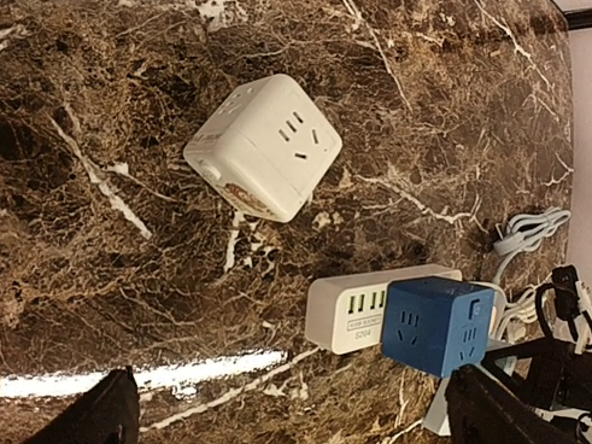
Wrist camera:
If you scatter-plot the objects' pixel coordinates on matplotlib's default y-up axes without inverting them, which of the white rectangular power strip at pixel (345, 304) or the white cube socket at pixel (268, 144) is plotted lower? the white cube socket
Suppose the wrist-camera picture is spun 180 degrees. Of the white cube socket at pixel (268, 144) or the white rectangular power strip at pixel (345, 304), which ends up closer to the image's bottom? the white cube socket
